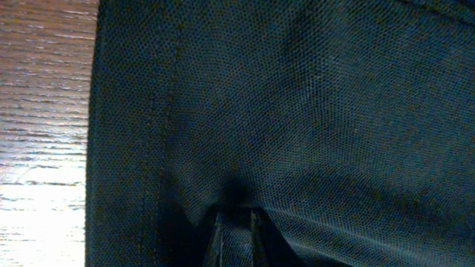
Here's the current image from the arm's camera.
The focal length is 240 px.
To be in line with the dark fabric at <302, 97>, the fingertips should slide 2.2 cm right.
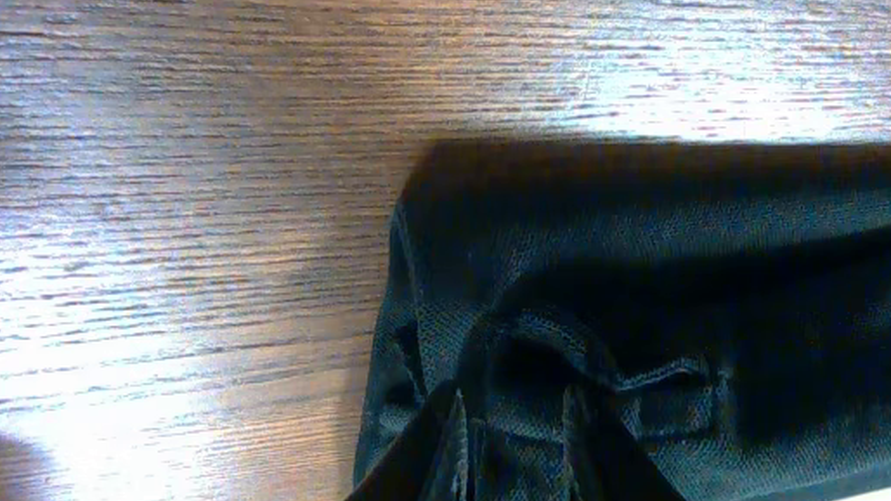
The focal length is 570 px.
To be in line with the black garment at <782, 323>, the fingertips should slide 6.6 cm right.
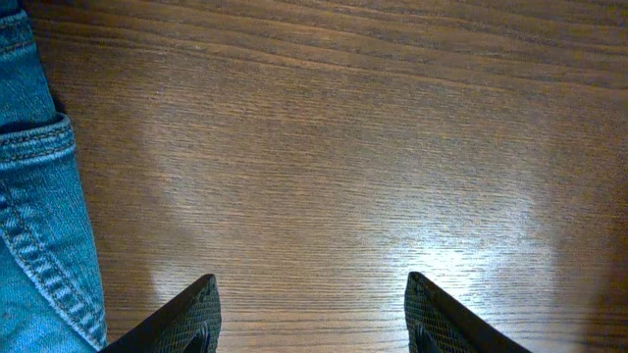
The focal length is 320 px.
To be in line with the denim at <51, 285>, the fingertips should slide 11.7 cm left.
